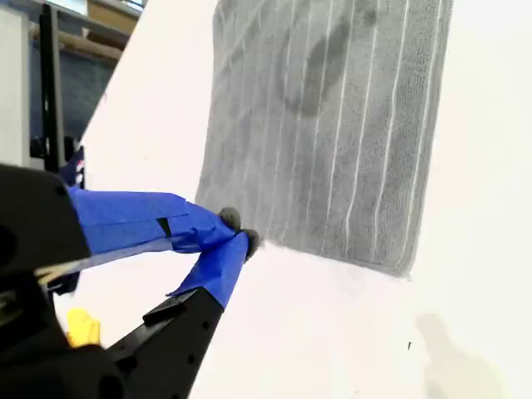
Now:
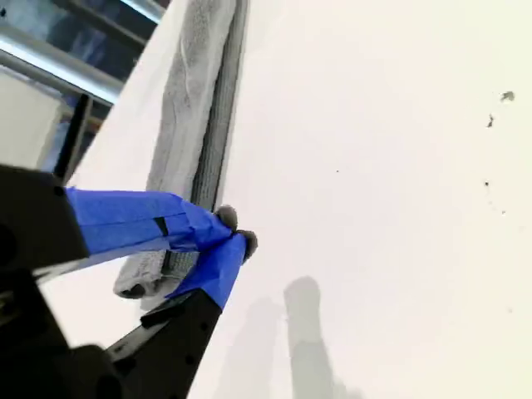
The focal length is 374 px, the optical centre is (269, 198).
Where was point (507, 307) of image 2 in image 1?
out of view
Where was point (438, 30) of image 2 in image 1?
out of view
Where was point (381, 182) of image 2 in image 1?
out of view
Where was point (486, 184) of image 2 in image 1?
out of view
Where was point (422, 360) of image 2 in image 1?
out of view
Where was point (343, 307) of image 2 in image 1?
out of view
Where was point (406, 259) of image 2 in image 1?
out of view
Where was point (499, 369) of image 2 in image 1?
out of view
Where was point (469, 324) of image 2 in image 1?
out of view
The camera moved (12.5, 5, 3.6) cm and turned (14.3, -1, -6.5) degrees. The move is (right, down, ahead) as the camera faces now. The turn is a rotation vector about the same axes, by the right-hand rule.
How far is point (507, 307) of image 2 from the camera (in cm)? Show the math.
Same point in image 1: out of view, so can't triangulate
Depth ≈ 10.0 cm
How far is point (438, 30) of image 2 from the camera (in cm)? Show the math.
Same point in image 1: out of view, so can't triangulate
Depth ≈ 14.9 cm
